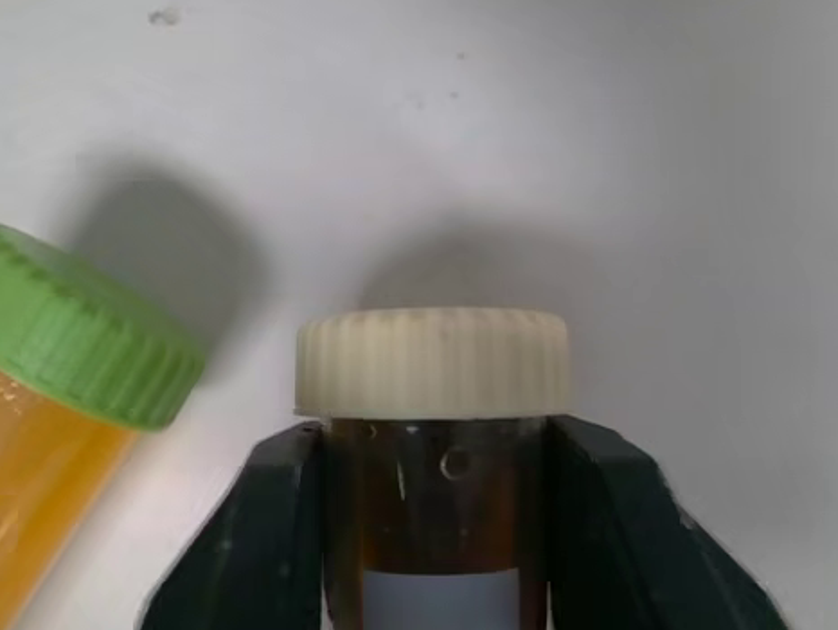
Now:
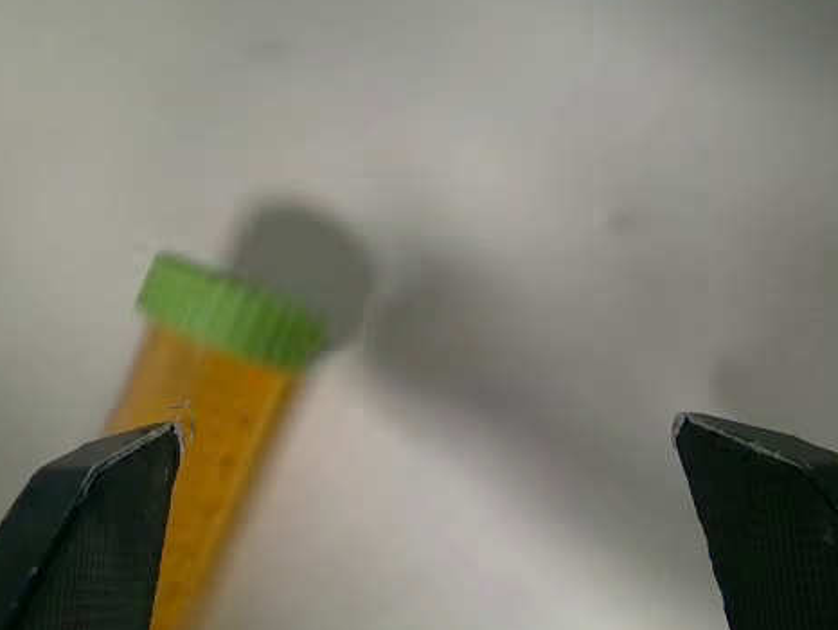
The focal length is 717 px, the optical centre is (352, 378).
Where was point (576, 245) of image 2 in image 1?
[105, 38]
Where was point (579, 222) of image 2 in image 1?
[110, 11]
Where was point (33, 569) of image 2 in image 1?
on the gripper
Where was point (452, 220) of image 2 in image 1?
out of view
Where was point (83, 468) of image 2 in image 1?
on the gripper
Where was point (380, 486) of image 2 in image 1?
out of view
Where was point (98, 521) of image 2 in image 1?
on the gripper
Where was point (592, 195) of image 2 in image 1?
out of view
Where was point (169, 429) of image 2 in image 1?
on the gripper
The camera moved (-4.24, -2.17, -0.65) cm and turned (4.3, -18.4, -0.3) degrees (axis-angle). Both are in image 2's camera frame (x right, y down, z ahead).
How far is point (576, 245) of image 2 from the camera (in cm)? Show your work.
Match in image 1: (105, 38)
Lens distortion: small
Without the rotation = (105, 38) rotated by (-4.3, 18.4, 0.3) degrees = (350, 117)
Shift in x = 350 - 576 = -226 px
Pixels from centre = 350 - 352 = -2 px
Depth = (focal length · move right - pixels from centre · move ahead) / shift = (717 · (-4.24) - (-2) · (-0.65)) / (-226) = (-3040.08 - 1.3) / (-226) = -3041.38 / (-226) = 13.5 cm
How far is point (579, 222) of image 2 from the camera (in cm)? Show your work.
Match in image 1: (110, 11)
Lens distortion: small
Without the rotation = (110, 11) rotated by (-4.3, 18.4, 0.3) degrees = (354, 93)
Shift in x = 354 - 579 = -225 px
Pixels from centre = 354 - 352 = 2 px
Depth = (focal length · move right - pixels from centre · move ahead) / shift = (717 · (-4.24) - 2 · (-0.65)) / (-225) = (-3040.08 - (-1.3)) / (-225) = -3038.78 / (-225) = 13.5 cm
